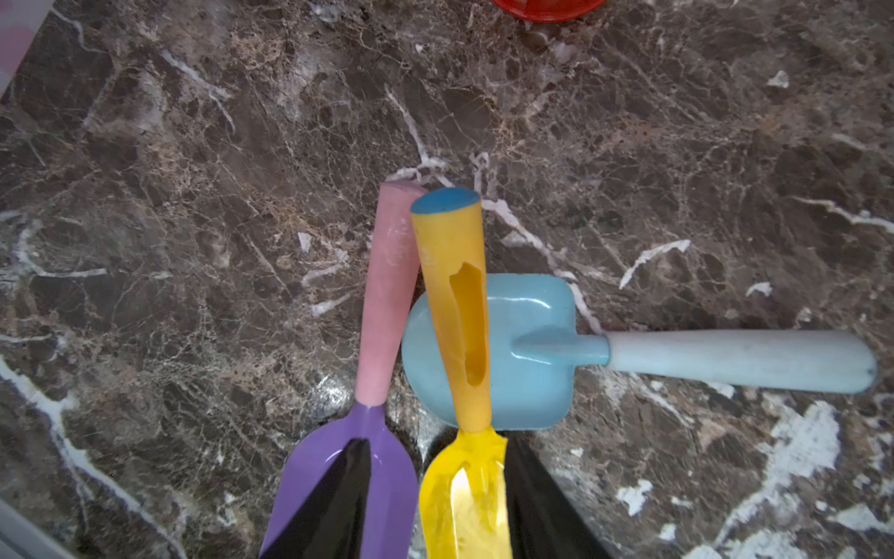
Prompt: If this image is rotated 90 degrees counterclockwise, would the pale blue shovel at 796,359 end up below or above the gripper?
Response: above

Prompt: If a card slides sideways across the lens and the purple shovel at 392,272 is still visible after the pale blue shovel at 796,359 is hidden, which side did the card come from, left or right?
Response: right

